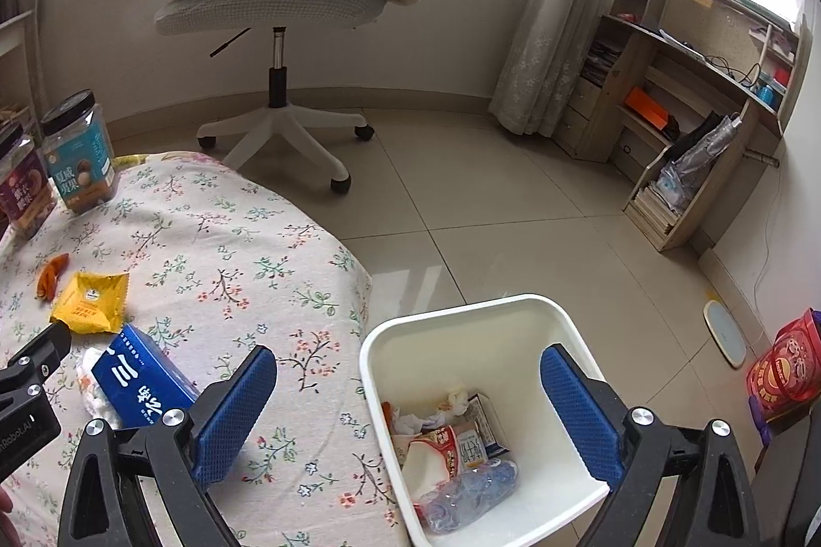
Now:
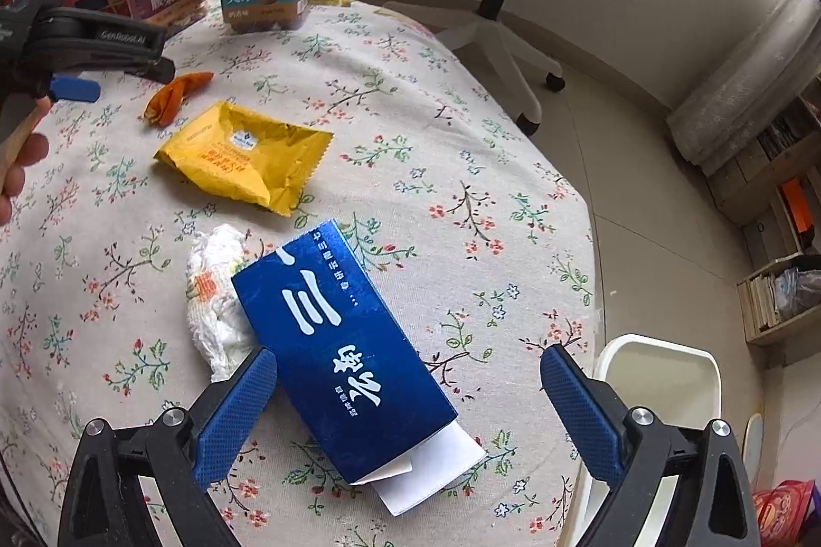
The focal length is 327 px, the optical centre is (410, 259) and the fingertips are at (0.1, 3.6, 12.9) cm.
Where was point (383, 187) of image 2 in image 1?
[170, 295]
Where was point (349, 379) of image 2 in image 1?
[146, 404]
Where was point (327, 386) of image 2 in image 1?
[138, 411]
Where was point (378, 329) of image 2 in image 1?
[154, 373]
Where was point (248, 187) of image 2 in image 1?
[98, 323]
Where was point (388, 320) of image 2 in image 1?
[159, 369]
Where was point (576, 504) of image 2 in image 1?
[388, 476]
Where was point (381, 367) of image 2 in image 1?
[160, 395]
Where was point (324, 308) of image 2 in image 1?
[130, 370]
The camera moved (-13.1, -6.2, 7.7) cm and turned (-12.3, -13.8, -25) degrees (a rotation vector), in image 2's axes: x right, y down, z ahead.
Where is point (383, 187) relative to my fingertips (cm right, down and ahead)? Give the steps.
In image 1: (170, 295)
Lens distortion: too large to triangulate
Depth by eye ≈ 21.2 cm
Right of the camera = (x - centre x) · depth / focal length = (383 - 410) · 21.2 / 327 = -1.8 cm
Down from the camera = (y - centre y) · depth / focal length = (187 - 259) · 21.2 / 327 = -4.7 cm
Offset = (right, down, depth) - fingertips = (-1.8, -4.7, 21.2) - (0.1, 3.6, 12.9) = (-1.9, -8.3, 8.3) cm
If I closed now, would that point be between the fingertips? no
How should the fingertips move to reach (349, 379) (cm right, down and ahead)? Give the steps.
In image 1: (146, 404)
Lens distortion: large, but it mostly cancels out here
Corrected for the turn = (146, 404) rotated by (12.3, 13.8, 25) degrees = (246, 228)
Parallax in y = 228 - 379 = -151 px
Pixels from centre = 228 - 259 = -31 px
Depth = (focal length · move down - pixels from centre · move ahead) / parallax = (327 · (-6.2) - (-31) · 7.7) / (-151) = (-2027.4 - (-238.7)) / (-151) = -1788.7 / (-151) = 11.8 cm
Right of the camera ≈ -2.4 cm
Down from the camera ≈ 4.7 cm
Offset = (right, down, depth) - fingertips = (-2.4, 4.7, 11.8) - (0.1, 3.6, 12.9) = (-2.5, 1.1, -1.1) cm
If I closed now, would that point be between the fingertips? maybe
